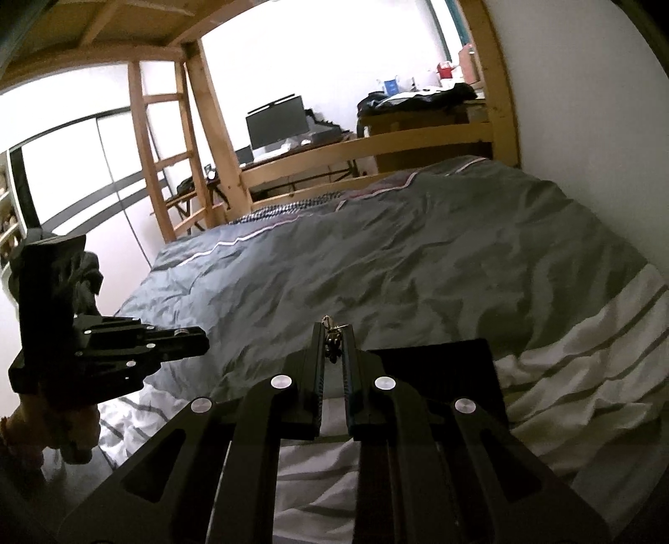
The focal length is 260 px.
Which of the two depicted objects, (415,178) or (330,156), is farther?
(330,156)

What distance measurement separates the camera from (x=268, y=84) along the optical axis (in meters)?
1.73

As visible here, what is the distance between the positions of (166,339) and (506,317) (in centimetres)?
34.5

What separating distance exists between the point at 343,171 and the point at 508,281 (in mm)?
1895

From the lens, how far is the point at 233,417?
6.8 cm

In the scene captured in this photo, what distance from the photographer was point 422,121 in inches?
31.34

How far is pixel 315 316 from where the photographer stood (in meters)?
0.39

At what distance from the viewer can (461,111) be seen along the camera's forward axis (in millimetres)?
732

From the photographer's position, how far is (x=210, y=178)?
1789mm

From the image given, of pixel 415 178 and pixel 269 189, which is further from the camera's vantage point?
pixel 269 189

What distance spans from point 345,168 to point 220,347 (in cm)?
188.3

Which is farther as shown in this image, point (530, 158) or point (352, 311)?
point (530, 158)

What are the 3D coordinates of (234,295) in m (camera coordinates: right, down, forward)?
(-0.201, 0.050, 0.495)

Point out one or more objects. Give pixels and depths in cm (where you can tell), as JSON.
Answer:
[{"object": "white striped sheet", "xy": [586, 377]}, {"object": "box", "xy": [443, 368], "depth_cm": 18.9}]

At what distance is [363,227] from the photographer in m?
0.53

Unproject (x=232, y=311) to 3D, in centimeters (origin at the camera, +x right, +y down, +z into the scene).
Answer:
(-19.4, 7.8, 46.2)

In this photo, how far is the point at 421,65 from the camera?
4.497ft

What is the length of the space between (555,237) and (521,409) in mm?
282
